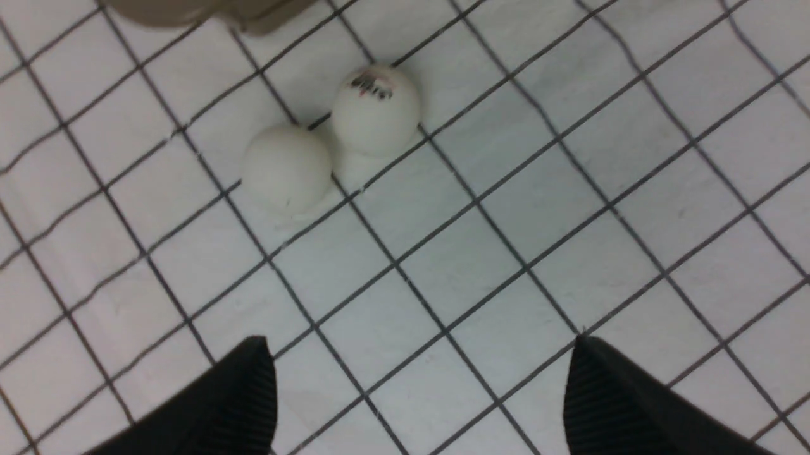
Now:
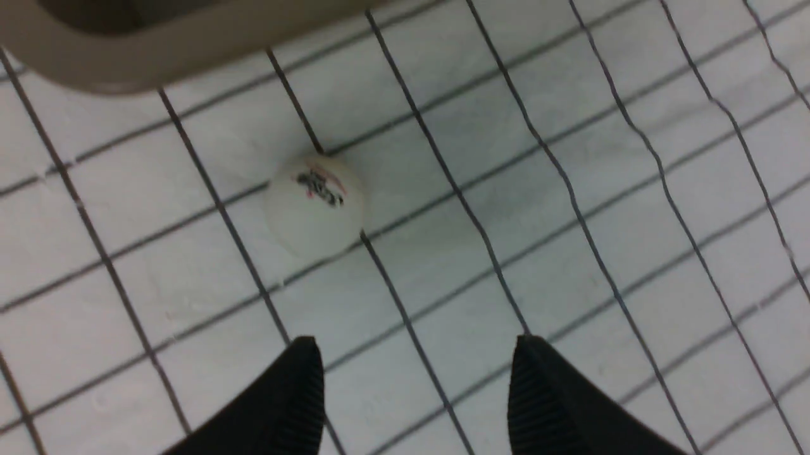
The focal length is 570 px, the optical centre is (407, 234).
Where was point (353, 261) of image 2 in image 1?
[419, 156]
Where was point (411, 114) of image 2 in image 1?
[458, 17]
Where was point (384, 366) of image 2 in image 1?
[464, 243]
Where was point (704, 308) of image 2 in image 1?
[800, 138]
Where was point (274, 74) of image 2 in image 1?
[333, 15]
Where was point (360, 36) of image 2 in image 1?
out of view
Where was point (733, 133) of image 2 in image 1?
out of view
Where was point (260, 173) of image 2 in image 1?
[328, 97]
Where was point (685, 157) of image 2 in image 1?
out of view
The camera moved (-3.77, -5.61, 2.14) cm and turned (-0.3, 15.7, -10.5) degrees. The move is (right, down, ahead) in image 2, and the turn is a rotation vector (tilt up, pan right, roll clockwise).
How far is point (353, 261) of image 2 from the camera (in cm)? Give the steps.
In image 1: (419, 156)
Lens distortion: small
With the camera's turn undone = (419, 156) rotated by (0.3, -15.7, 10.5) degrees = (276, 140)
Disparity in y = 140 − 261 = -121 px
Pixels from centre = 140 − 234 = -94 px
Depth = (focal length × move down − pixels from centre × move ahead) / disparity = (570 × (-5.61) − (-94) × 2.14) / (-121) = (-3197.7 − (-201.16)) / (-121) = -2996.54 / (-121) = 24.8 cm
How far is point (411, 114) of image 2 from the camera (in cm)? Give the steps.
In image 1: (458, 17)
Lens distortion: small
With the camera's turn undone = (458, 17) rotated by (0.3, -15.7, 10.5) degrees = (341, 11)
Disparity in y = 11 − 114 = -103 px
Pixels from centre = 11 − 234 = -223 px
Depth = (focal length × move down − pixels from centre × move ahead) / disparity = (570 × (-5.61) − (-223) × 2.14) / (-103) = (-3197.7 − (-477.22)) / (-103) = -2720.48 / (-103) = 26.4 cm
